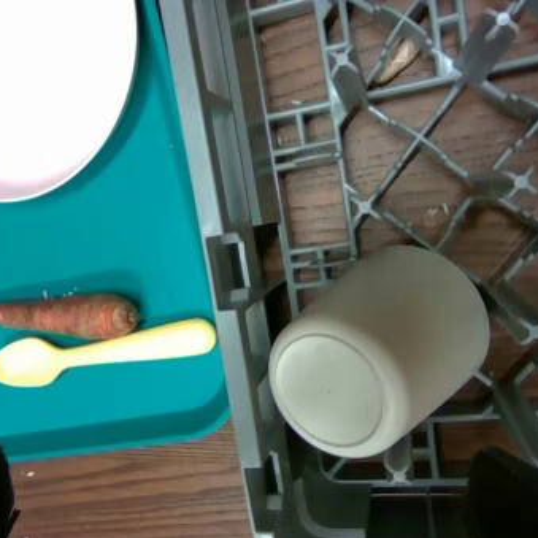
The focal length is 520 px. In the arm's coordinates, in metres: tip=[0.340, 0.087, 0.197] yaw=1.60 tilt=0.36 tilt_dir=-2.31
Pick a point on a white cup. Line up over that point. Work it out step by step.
White cup: pixel (376, 354)
Spot straight below the gripper: (306, 334)
Offset right in the picture ≈ 0.025 m
Offset up in the picture ≈ -0.002 m
Picture right, in the arm's axes = (cos(yaw), sin(yaw)) = (cos(1.60), sin(1.60)) = (-0.029, 1.000)
Picture up, in the arm's axes = (-sin(yaw), cos(yaw)) = (-1.000, -0.029)
Move = offset right × picture right + offset up × picture up = 0.025 × (-0.029, 1.000) + (-0.002) × (-1.000, -0.029) = (0.001, 0.025) m
Goal = tip + move = (0.340, 0.087) + (0.001, 0.025) = (0.341, 0.112) m
Distance to move = √(0.001² + 0.025²) = 0.025 m
Lined up before the move (within 0.02 m)? 0.025 ≥ 0.02, so no
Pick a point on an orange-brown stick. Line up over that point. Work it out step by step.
Orange-brown stick: pixel (99, 316)
Spot straight below the gripper: (306, 334)
Offset right in the picture ≈ -0.133 m
Offset up in the picture ≈ -0.023 m (measured parallel to the ground, though from here the point appears above the landing spot)
Picture right, in the arm's axes = (cos(yaw), sin(yaw)) = (cos(1.60), sin(1.60)) = (-0.029, 1.000)
Picture up, in the arm's axes = (-sin(yaw), cos(yaw)) = (-1.000, -0.029)
Move = offset right × picture right + offset up × picture up = -0.133 × (-0.029, 1.000) + (-0.023) × (-1.000, -0.029) = (0.027, -0.132) m
Goal = tip + move = (0.340, 0.087) + (0.027, -0.132) = (0.367, -0.045) m
Distance to move = √(0.027² + (-0.132)²) = 0.135 m
Lined up before the move (within 0.02 m)? 0.135 ≥ 0.02, so no
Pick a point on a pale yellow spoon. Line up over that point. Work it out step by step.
Pale yellow spoon: pixel (30, 362)
Spot straight below the gripper: (306, 334)
Offset right in the picture ≈ -0.192 m
Offset up in the picture ≈ -0.061 m
Picture right, in the arm's axes = (cos(yaw), sin(yaw)) = (cos(1.60), sin(1.60)) = (-0.029, 1.000)
Picture up, in the arm's axes = (-sin(yaw), cos(yaw)) = (-1.000, -0.029)
Move = offset right × picture right + offset up × picture up = -0.192 × (-0.029, 1.000) + (-0.061) × (-1.000, -0.029) = (0.067, -0.190) m
Goal = tip + move = (0.340, 0.087) + (0.067, -0.190) = (0.407, -0.103) m
Distance to move = √(0.067² + (-0.190)²) = 0.201 m
Lined up before the move (within 0.02 m)? 0.201 ≥ 0.02, so no
